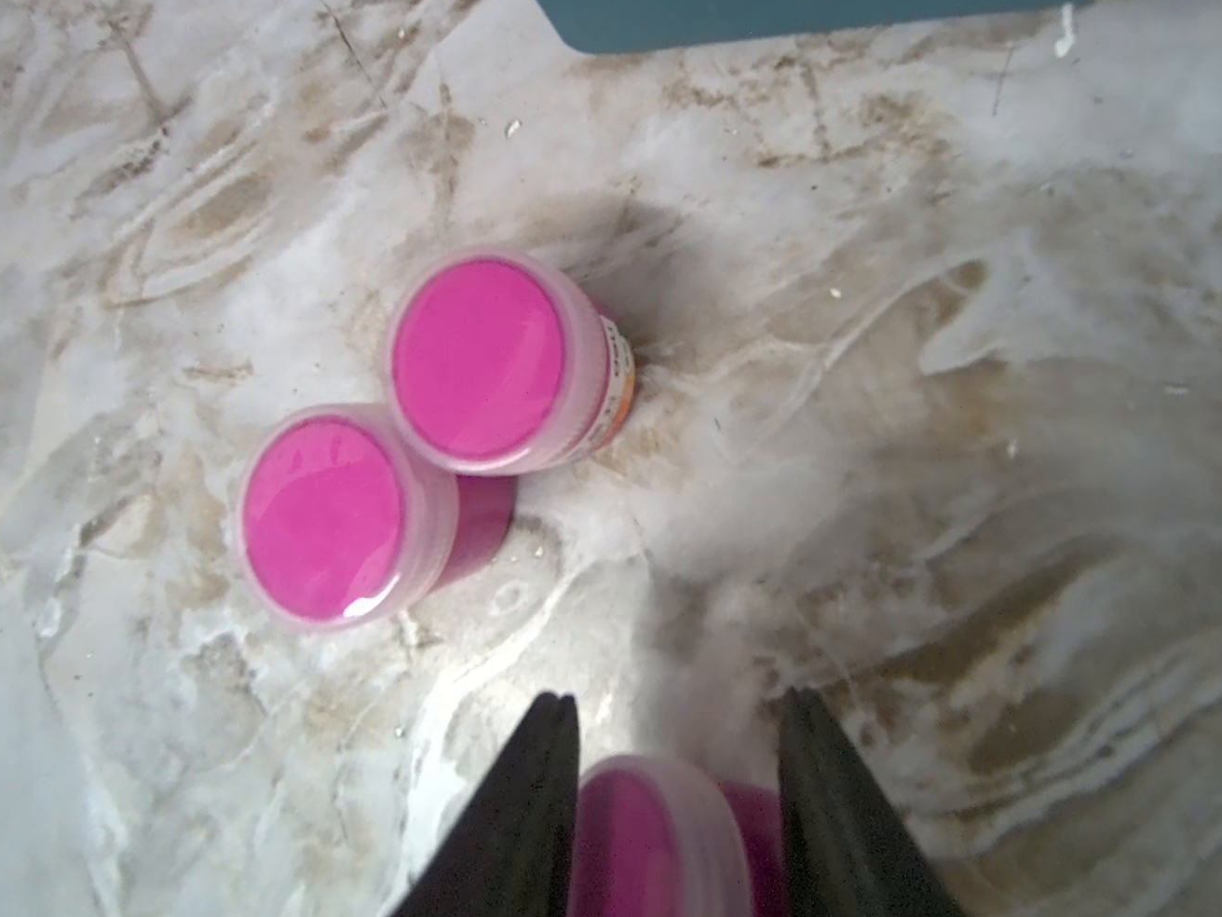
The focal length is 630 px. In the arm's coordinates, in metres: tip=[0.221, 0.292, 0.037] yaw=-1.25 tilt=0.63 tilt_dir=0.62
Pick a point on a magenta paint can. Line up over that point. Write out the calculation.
Magenta paint can: pixel (359, 526)
Going straight down, the gripper lands at: (710, 672)
Error right in the picture ≈ -0.048 m
Error up in the picture ≈ 0.027 m
Picture right, in the arm's axes = (cos(yaw), sin(yaw)) = (cos(-1.25), sin(-1.25)) = (0.315, -0.949)
Picture up, in the arm's axes = (-sin(yaw), cos(yaw)) = (0.949, 0.315)
Move = error right × picture right + error up × picture up = -0.048 × (0.315, -0.949) + 0.027 × (0.949, 0.315) = (0.011, 0.054) m
Target = tip + move = (0.221, 0.292) + (0.011, 0.054) = (0.232, 0.346) m
Length of the move = √(0.011² + 0.054²) = 0.055 m
Lined up before moving (within 0.02 m)? 0.055 ≥ 0.02, so no
